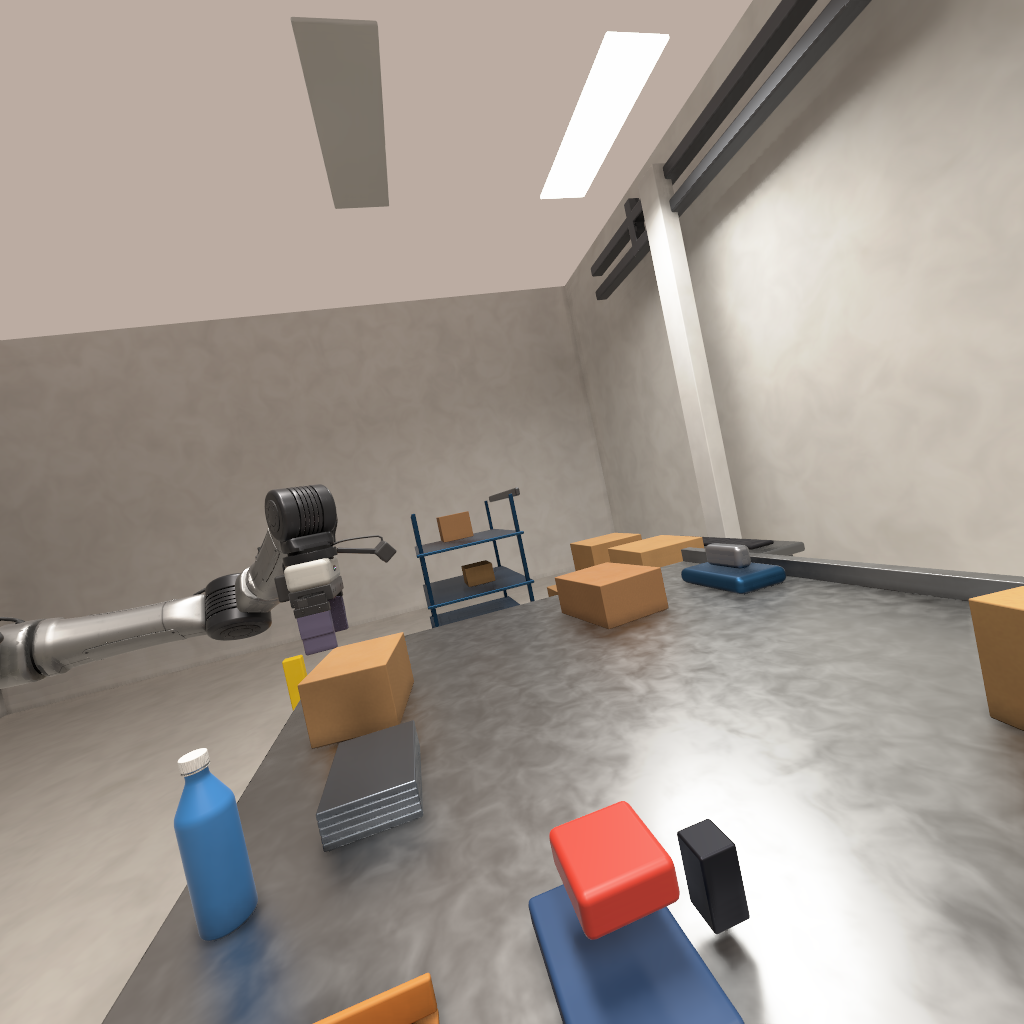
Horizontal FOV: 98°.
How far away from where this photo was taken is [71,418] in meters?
5.692

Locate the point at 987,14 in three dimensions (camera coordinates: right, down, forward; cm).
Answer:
(236.0, -246.9, 219.0)

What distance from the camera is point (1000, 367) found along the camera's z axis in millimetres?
2412

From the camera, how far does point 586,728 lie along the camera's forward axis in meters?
0.846

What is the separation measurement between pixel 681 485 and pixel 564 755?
16.598 feet

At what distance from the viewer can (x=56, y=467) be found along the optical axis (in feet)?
18.514

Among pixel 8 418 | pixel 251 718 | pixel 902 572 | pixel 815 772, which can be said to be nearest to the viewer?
pixel 815 772

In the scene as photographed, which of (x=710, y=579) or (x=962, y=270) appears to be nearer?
(x=710, y=579)

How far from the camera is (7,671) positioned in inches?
25.58

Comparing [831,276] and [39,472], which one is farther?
[39,472]

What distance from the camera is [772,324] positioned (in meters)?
3.710

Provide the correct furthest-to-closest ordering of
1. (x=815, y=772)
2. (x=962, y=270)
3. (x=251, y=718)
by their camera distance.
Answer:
(x=251, y=718), (x=962, y=270), (x=815, y=772)

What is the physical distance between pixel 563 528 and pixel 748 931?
22.246 ft

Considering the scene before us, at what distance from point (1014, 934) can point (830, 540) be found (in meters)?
3.892

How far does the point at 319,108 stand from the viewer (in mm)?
2754

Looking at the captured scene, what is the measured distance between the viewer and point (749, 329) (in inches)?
155.25

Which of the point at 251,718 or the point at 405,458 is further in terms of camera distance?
the point at 405,458

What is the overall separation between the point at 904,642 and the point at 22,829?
4385 mm

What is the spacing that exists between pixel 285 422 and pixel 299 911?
21.869 feet

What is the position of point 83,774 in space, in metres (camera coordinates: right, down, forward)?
(-3.118, 1.910, 3.210)

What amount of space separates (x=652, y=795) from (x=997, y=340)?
3297 mm

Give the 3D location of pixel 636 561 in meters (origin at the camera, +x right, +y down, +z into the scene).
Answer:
(0.741, 0.295, 2.628)

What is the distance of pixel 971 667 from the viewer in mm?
782
